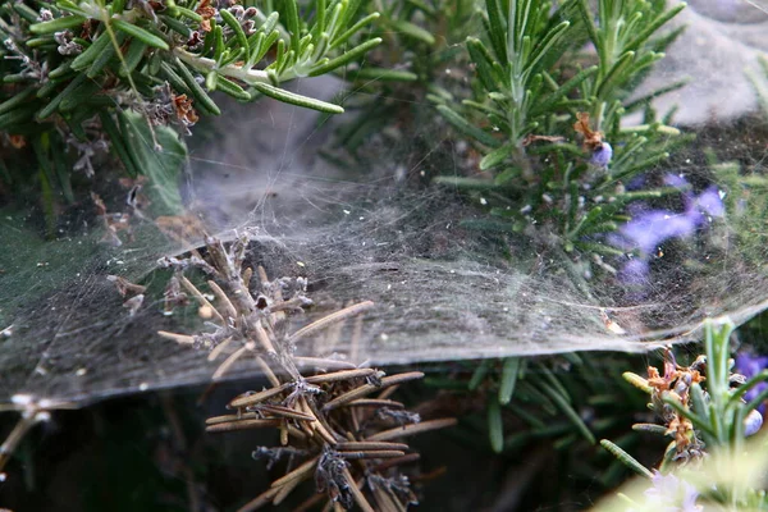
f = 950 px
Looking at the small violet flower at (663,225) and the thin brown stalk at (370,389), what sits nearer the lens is the thin brown stalk.
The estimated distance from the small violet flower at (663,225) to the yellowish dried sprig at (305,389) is 0.103 m.
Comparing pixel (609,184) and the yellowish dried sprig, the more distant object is pixel (609,184).
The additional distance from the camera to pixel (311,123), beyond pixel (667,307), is 0.052 m.
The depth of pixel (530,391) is 0.247 m.
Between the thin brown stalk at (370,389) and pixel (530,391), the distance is 0.057 m.
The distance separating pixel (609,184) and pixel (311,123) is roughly 0.092 m.
